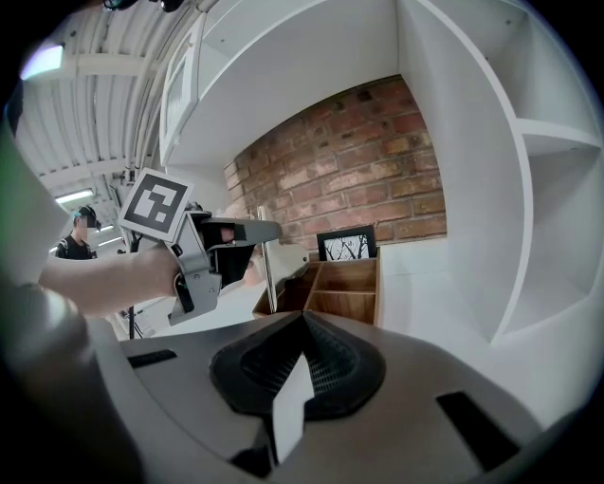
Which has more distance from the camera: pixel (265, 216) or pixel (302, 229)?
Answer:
Depth comparison of pixel (302, 229) and pixel (265, 216): the farther is pixel (302, 229).
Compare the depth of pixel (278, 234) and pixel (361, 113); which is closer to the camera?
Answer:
For pixel (278, 234) versus pixel (361, 113), closer to the camera is pixel (278, 234).
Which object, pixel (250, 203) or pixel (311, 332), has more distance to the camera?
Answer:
Ranking pixel (250, 203) and pixel (311, 332) by depth, the farther comes out as pixel (250, 203).
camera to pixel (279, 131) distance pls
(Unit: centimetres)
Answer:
Pixel (279, 131) is at a depth of 45.1 centimeters.
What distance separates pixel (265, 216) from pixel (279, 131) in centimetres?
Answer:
The vector from pixel (265, 216) to pixel (279, 131) has a length of 44.1 centimeters.
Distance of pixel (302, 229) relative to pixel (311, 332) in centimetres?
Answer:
Pixel (311, 332) and pixel (302, 229) sit about 45.2 centimeters from each other.
